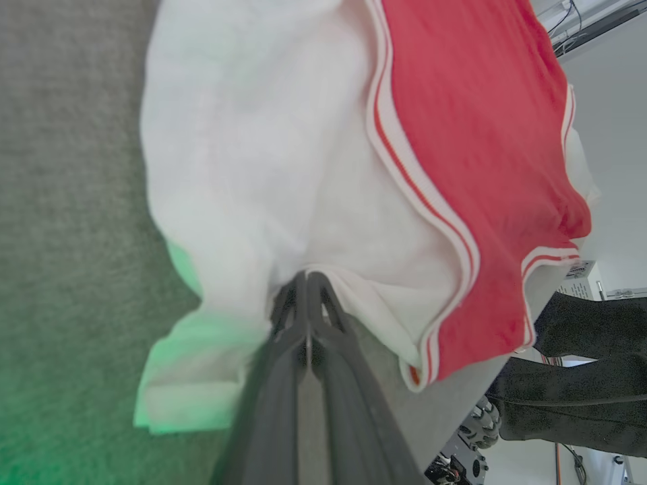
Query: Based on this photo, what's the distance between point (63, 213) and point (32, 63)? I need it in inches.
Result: It comes to 1.2in.
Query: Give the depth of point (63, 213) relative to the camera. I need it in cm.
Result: Its depth is about 6.1cm.
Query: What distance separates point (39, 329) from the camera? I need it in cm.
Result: 5.8cm or so.
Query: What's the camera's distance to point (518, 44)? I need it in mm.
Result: Maybe 238mm.
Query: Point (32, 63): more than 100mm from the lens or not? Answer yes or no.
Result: No
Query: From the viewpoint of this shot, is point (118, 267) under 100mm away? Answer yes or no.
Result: Yes
